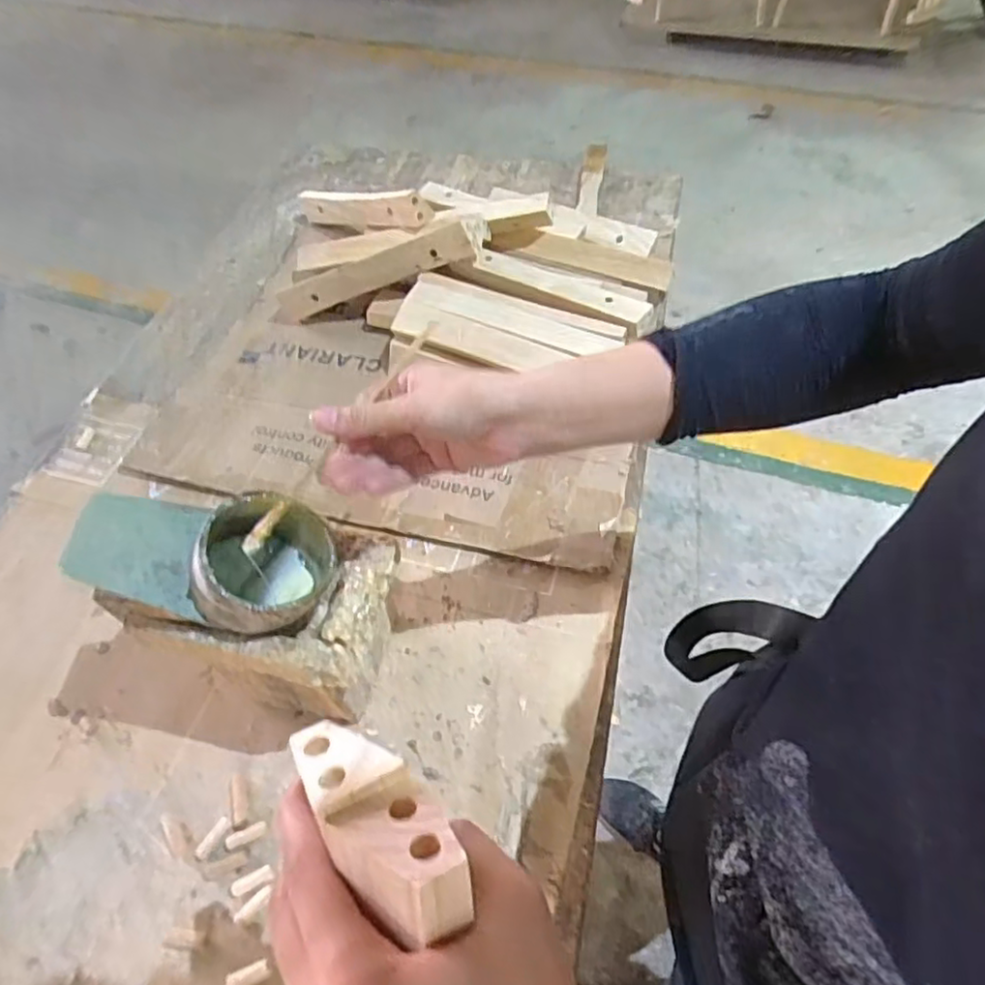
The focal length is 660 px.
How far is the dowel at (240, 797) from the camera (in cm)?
51.1
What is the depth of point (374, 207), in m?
0.877
